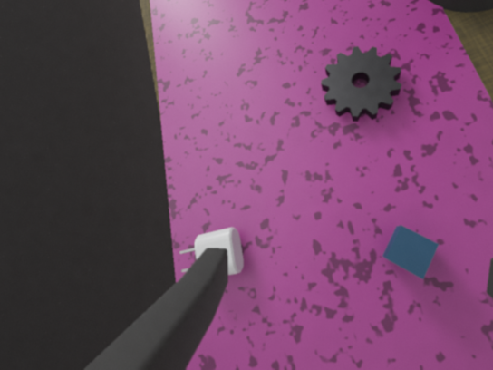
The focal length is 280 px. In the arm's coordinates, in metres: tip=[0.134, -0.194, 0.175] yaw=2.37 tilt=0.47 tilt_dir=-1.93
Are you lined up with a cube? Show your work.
Cube: pixel (410, 250)
Spot straight below the gripper: (355, 254)
Error right in the picture ~ 0.031 m
Error up in the picture ~ 0.005 m
Picture right, in the arm's axes = (cos(yaw), sin(yaw)) = (cos(2.37), sin(2.37)) = (-0.717, 0.697)
Picture up, in the arm's axes = (-sin(yaw), cos(yaw)) = (-0.697, -0.717)
Move = error right * picture right + error up * picture up = 0.031 * (-0.717, 0.697) + 0.005 * (-0.697, -0.717) = (-0.026, 0.018) m
Goal = tip + move = (0.134, -0.194) + (-0.026, 0.018) = (0.108, -0.176) m
Distance to move = sqrt((-0.026)**2 + 0.018**2) = 0.032 m
Lined up (within 0.02 m)? 0.032 >= 0.02, so no
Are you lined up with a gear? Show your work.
Gear: pixel (366, 72)
Spot straight below the gripper: (355, 254)
Error right in the picture ~ 0.013 m
Error up in the picture ~ 0.130 m
Picture right, in the arm's axes = (cos(yaw), sin(yaw)) = (cos(2.37), sin(2.37)) = (-0.717, 0.697)
Picture up, in the arm's axes = (-sin(yaw), cos(yaw)) = (-0.697, -0.717)
Move = error right * picture right + error up * picture up = 0.013 * (-0.717, 0.697) + 0.130 * (-0.697, -0.717) = (-0.100, -0.084) m
Goal = tip + move = (0.134, -0.194) + (-0.100, -0.084) = (0.034, -0.278) m
Distance to move = sqrt((-0.100)**2 + (-0.084)**2) = 0.131 m
Lined up (within 0.02 m)? 0.131 >= 0.02, so no
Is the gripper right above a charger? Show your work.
Charger: pixel (221, 240)
Spot straight below the gripper: (355, 254)
Error right in the picture ~ -0.090 m
Error up in the picture ~ 0.006 m
Picture right, in the arm's axes = (cos(yaw), sin(yaw)) = (cos(2.37), sin(2.37)) = (-0.717, 0.697)
Picture up, in the arm's axes = (-sin(yaw), cos(yaw)) = (-0.697, -0.717)
Move = error right * picture right + error up * picture up = -0.090 * (-0.717, 0.697) + 0.006 * (-0.697, -0.717) = (0.060, -0.067) m
Goal = tip + move = (0.134, -0.194) + (0.060, -0.067) = (0.194, -0.261) m
Distance to move = sqrt(0.060**2 + (-0.067)**2) = 0.090 m
Lined up (within 0.02 m)? 0.090 >= 0.02, so no
